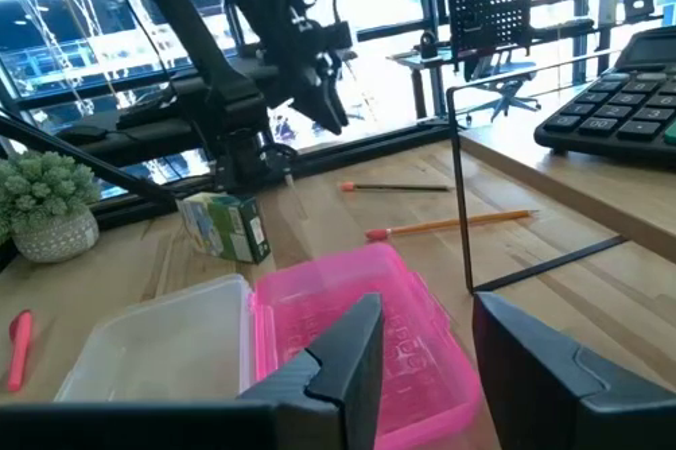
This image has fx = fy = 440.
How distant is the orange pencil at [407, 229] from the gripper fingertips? About 15.7in.
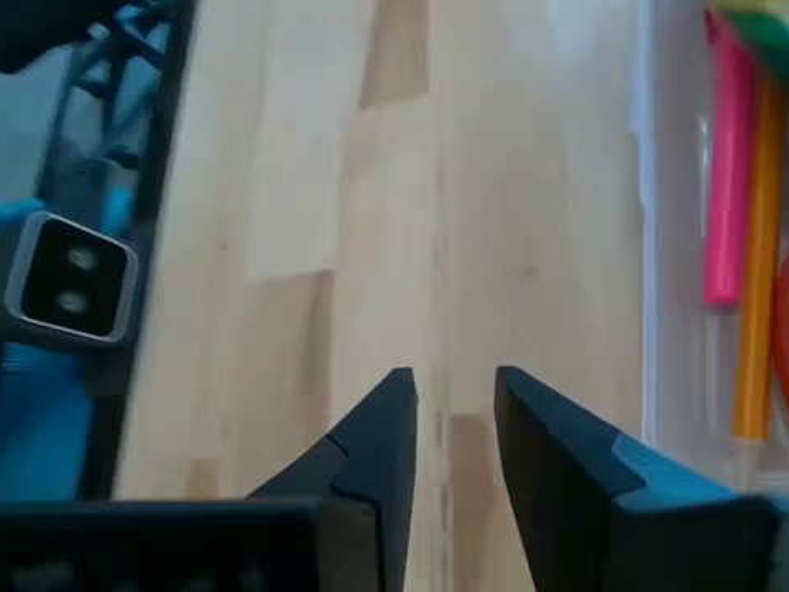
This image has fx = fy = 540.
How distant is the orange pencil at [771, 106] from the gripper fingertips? About 5.0in.
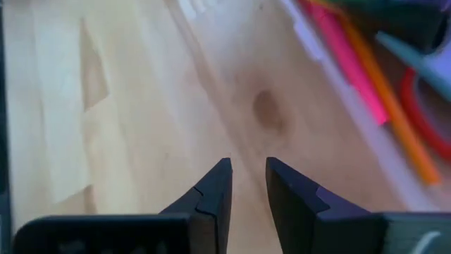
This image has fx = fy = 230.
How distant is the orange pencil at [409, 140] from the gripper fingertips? About 3.2in.
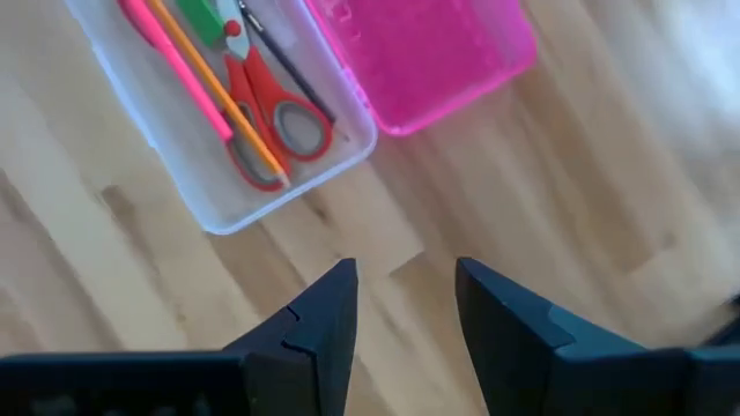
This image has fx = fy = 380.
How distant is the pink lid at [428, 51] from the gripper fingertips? About 9.1in.
